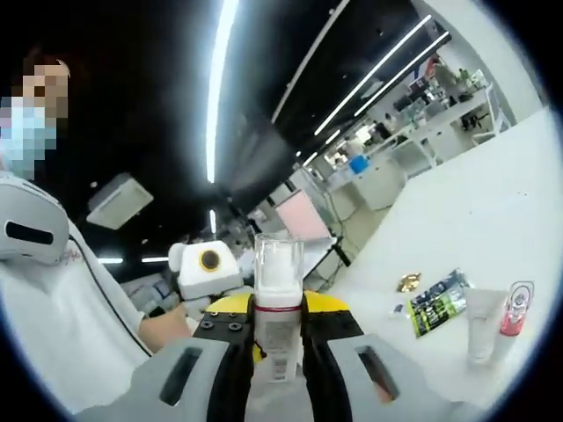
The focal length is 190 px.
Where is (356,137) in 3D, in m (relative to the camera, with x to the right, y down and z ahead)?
(2.200, -2.089, 4.608)

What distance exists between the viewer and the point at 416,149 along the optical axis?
144.9 cm

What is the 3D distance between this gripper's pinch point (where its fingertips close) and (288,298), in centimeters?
3.2

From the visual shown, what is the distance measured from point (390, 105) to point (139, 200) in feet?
19.618

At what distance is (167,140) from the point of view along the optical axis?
210.7cm

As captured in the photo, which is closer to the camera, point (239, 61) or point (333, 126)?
point (239, 61)

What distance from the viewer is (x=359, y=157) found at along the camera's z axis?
2.923 meters

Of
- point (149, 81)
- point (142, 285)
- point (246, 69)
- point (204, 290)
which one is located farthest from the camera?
point (142, 285)

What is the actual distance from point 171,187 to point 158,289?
3.062 m

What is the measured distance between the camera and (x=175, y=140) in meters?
2.214

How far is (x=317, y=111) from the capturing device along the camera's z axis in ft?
13.447

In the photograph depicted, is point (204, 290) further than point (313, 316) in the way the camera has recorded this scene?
Yes

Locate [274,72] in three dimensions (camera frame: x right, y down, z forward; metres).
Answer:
(-0.050, -2.124, 2.258)

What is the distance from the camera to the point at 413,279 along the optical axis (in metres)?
0.378

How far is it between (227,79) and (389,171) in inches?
100.14

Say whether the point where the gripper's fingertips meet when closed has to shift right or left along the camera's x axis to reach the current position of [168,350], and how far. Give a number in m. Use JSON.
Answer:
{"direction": "left", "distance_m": 0.054}

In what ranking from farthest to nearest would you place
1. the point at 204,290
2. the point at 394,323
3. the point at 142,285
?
the point at 142,285
the point at 394,323
the point at 204,290

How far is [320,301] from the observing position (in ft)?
0.308

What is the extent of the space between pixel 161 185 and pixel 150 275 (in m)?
3.074

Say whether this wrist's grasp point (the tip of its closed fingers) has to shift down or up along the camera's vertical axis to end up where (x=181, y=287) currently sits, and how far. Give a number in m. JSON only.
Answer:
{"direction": "down", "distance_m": 0.029}

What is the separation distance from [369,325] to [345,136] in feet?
17.747

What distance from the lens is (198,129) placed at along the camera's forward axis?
2336 mm

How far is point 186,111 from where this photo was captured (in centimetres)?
190.5

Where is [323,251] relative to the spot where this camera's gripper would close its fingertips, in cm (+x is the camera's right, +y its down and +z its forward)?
(16.4, 9.7, 57.3)

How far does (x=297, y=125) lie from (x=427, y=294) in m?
4.685

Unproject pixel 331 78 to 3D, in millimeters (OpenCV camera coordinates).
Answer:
(1123, -2830, 3098)

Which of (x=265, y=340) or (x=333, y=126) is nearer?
(x=265, y=340)
